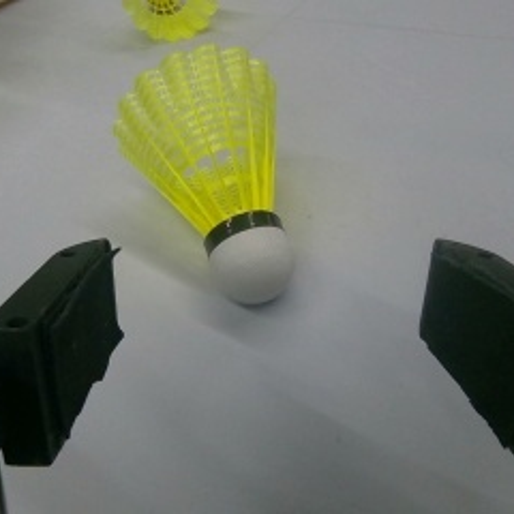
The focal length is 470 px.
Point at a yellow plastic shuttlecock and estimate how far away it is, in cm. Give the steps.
Position in the image: (193, 127)
Edges: (189, 51), (212, 277)
Apparent span = √((212 − 189)² + (277 − 51)²) = 227 px
True span ≈ 7.5 cm
Distance from the camera = focal length × true span / apparent span = 470 × 7.5 / 227 = 15.5 cm
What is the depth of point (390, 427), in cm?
12.2
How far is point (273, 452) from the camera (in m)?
0.122
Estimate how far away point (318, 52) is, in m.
0.270
